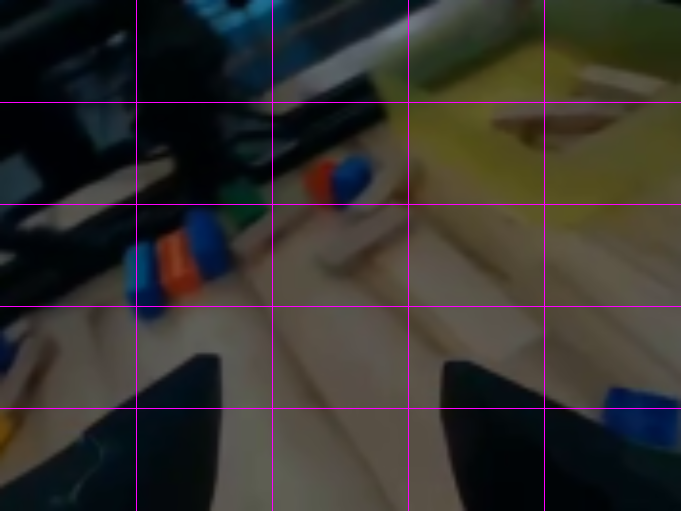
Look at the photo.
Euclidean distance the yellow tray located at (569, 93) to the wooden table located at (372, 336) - 29.9 cm
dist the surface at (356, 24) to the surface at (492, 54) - 229.0 cm
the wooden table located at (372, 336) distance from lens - 43.5 cm
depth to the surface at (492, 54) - 66.4 cm
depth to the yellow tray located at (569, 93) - 57.9 cm
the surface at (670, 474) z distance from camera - 7.0 cm
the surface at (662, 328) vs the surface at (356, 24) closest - the surface at (662, 328)
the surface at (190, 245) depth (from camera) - 52.5 cm
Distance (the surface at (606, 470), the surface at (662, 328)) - 34.6 cm
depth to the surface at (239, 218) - 55.7 cm
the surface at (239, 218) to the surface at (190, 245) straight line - 5.4 cm
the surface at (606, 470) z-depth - 7.0 cm
